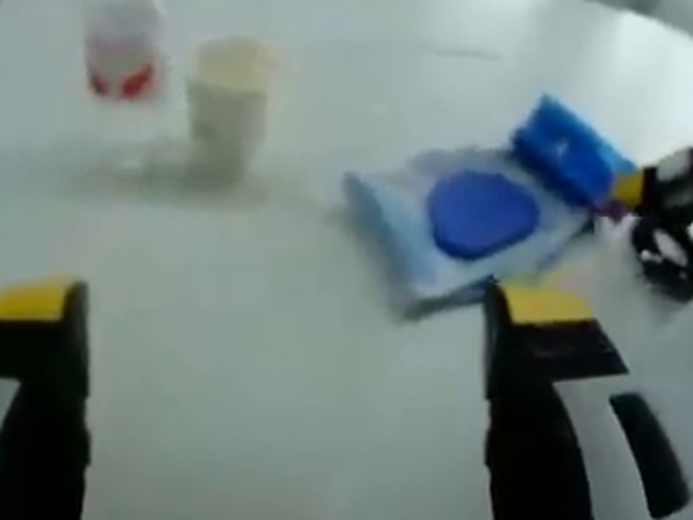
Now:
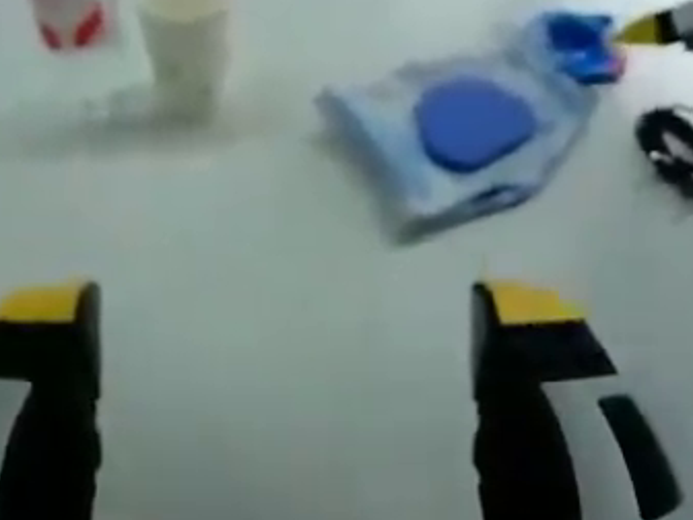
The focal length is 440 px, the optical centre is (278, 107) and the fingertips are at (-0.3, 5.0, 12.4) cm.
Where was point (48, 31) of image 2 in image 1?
[97, 78]
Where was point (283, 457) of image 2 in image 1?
[276, 504]
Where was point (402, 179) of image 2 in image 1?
[411, 262]
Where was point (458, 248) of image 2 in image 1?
[456, 330]
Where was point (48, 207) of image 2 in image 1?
[73, 244]
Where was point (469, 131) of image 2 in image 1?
[475, 221]
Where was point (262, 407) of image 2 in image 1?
[262, 458]
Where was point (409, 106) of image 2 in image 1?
[424, 194]
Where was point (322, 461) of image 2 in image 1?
[313, 510]
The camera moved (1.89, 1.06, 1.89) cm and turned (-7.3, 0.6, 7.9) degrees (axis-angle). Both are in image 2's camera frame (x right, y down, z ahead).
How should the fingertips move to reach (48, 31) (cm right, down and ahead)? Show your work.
Match in image 1: (97, 78)
Lens distortion: too large to triangulate
Depth ≈ 23.3 cm
Right of the camera ≈ -13.7 cm
Down from the camera ≈ -4.5 cm
From the fingertips = (right, down, depth) - fingertips = (-13.7, -4.5, 23.3) - (-0.3, 5.0, 12.4) = (-13.4, -9.5, 10.9) cm
Would closing now pinch that exact spot? no
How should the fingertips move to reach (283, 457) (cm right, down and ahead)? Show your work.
Match in image 1: (276, 504)
Lens distortion: too large to triangulate
Depth ≈ 13.8 cm
Right of the camera ≈ 0.2 cm
Down from the camera ≈ 14.3 cm
From the fingertips = (right, down, depth) - fingertips = (0.2, 14.3, 13.8) - (-0.3, 5.0, 12.4) = (0.5, 9.3, 1.4) cm
Would closing now pinch that exact spot? no
